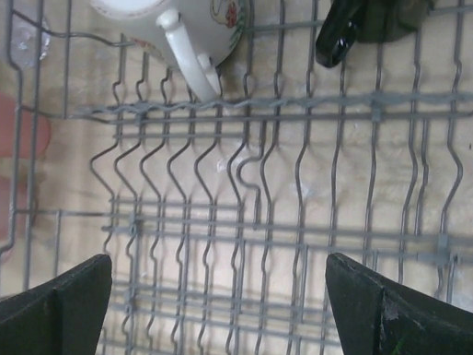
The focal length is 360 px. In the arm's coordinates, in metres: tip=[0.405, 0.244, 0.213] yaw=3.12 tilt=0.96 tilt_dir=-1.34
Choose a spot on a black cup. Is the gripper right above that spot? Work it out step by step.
Black cup: pixel (362, 20)
Going straight down, the gripper lands at: (291, 244)
Offset right in the image ~ 0.063 m
Offset up in the image ~ 0.171 m
Image right, in the arm's axes = (cos(yaw), sin(yaw)) = (cos(3.12), sin(3.12)) = (-1.000, 0.022)
Image up, in the arm's axes = (-sin(yaw), cos(yaw)) = (-0.022, -1.000)
Move = offset right * image right + offset up * image up = 0.063 * (-1.000, 0.022) + 0.171 * (-0.022, -1.000) = (-0.067, -0.170) m
Target = tip + move = (0.405, 0.244) + (-0.067, -0.170) = (0.338, 0.074) m
Distance to move = sqrt((-0.067)**2 + (-0.170)**2) = 0.183 m
Lined up (within 0.02 m)? 0.183 >= 0.02, so no
